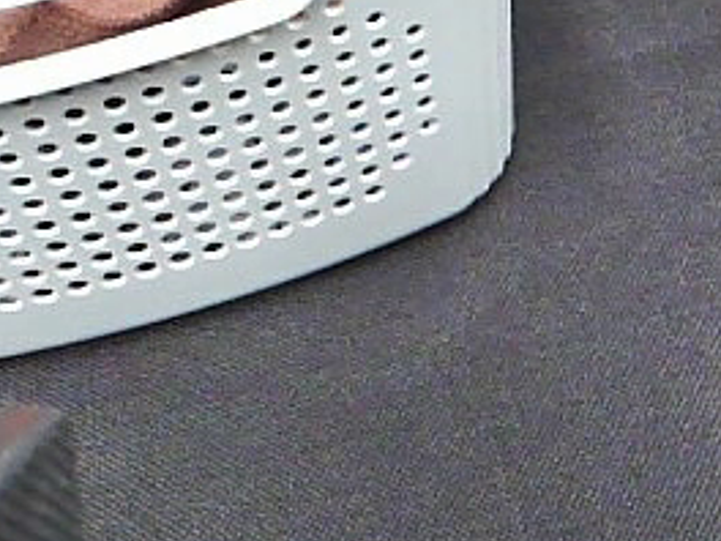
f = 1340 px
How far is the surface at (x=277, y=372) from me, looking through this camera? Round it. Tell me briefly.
That's 42 cm.

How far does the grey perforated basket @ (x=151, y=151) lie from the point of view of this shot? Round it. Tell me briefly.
Looks like 37 cm.

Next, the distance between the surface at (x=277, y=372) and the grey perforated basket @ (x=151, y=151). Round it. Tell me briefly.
Somewhere around 9 cm.

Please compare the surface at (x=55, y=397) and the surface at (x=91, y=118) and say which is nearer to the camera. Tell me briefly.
Going with the surface at (x=91, y=118).

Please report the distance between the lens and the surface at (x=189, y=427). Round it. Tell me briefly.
The surface at (x=189, y=427) sits about 42 cm away.

